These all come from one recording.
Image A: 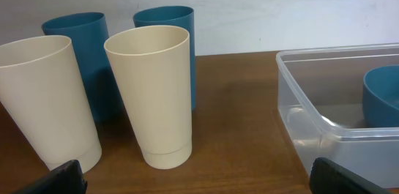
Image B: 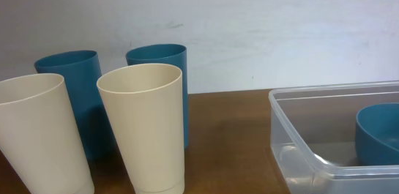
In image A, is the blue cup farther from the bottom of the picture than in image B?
yes
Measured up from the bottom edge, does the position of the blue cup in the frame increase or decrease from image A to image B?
decrease
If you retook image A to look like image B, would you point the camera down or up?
up
